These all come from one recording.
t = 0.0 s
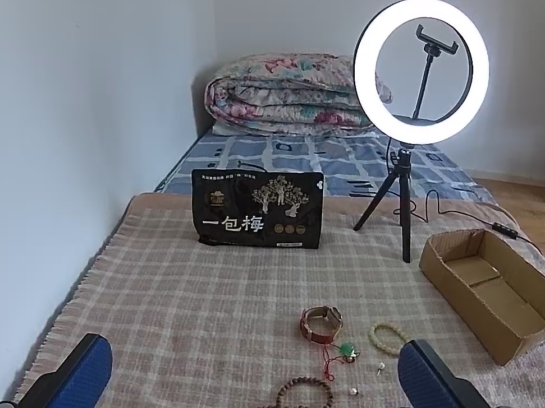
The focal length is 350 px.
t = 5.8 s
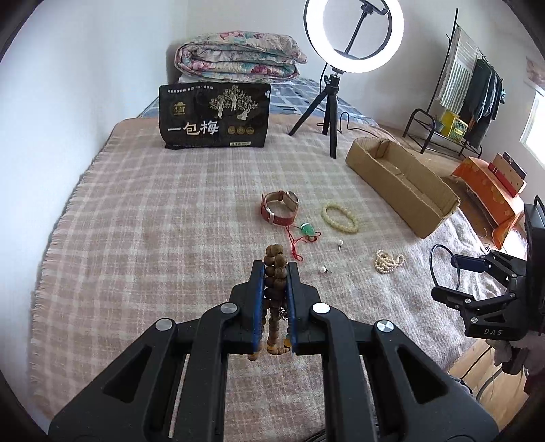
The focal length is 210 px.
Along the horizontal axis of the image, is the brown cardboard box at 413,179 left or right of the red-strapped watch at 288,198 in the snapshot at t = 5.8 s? right
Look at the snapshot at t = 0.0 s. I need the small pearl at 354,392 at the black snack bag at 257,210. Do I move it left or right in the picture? left
